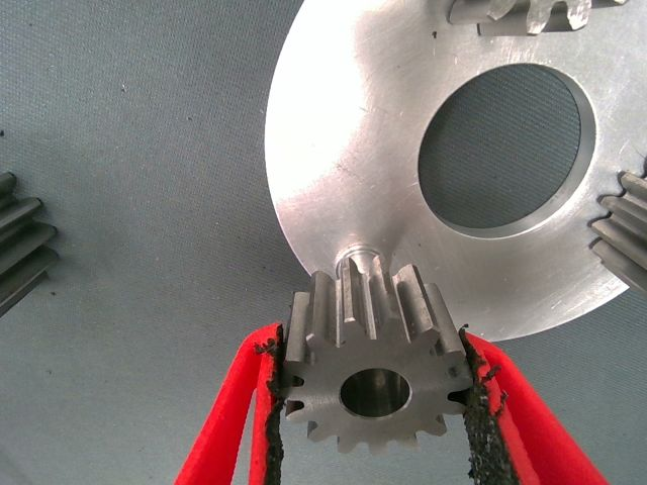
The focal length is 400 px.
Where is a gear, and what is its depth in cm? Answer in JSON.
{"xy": [376, 363], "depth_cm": 8.0}
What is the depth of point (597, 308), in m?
0.15
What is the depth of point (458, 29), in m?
0.10
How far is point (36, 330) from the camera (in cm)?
15.0
